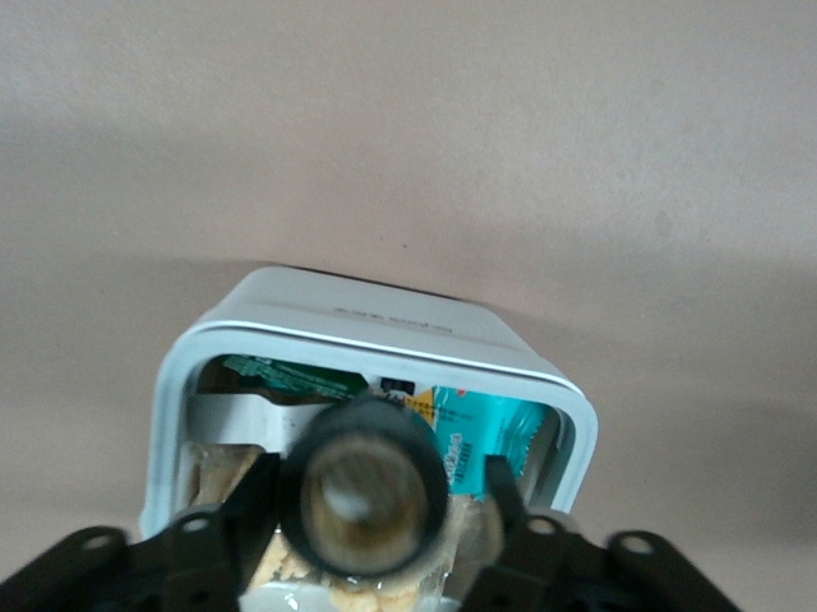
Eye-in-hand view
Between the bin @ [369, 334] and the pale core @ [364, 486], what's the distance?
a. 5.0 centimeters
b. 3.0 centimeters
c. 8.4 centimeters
a
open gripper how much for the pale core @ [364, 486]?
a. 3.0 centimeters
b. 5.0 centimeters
b
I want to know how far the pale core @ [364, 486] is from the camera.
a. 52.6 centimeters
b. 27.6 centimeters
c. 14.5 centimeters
c
